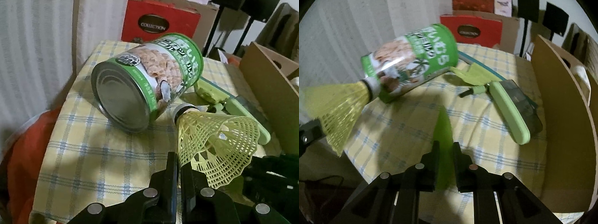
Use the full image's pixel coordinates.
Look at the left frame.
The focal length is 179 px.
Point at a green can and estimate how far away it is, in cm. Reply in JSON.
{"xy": [147, 82], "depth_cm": 18.0}
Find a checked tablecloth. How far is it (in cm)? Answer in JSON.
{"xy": [98, 157], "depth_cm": 19.5}
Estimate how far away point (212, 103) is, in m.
0.311
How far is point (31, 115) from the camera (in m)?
0.343
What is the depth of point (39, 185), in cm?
14.8
